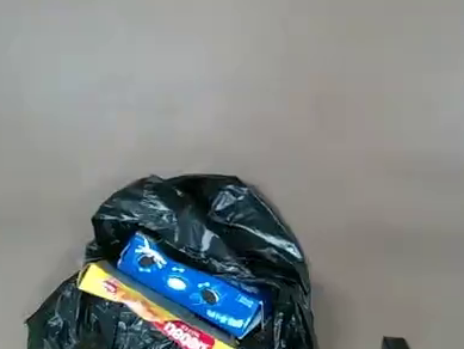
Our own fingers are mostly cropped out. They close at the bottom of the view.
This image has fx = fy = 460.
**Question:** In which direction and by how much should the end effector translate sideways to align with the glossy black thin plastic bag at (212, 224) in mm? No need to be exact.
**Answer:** Roughly 65 millimeters left.

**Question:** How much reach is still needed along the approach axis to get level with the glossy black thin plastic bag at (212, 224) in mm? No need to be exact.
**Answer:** 371 millimeters or so.

